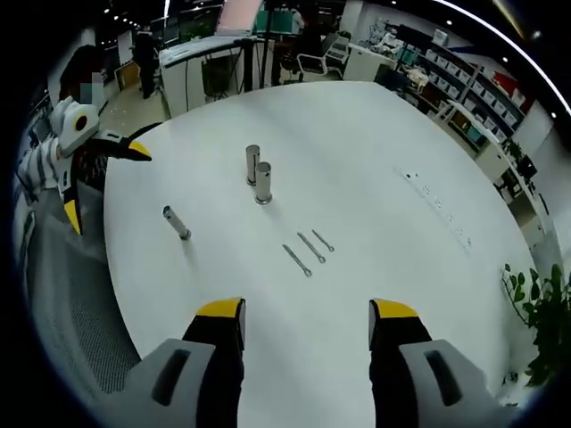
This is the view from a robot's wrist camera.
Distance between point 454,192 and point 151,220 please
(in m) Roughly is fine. ~0.68 m
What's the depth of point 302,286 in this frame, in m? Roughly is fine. ~0.22 m
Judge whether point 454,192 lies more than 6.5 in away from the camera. yes
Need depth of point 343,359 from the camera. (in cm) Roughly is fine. ~18 cm
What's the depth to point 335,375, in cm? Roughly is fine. ~17 cm
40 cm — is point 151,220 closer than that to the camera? yes
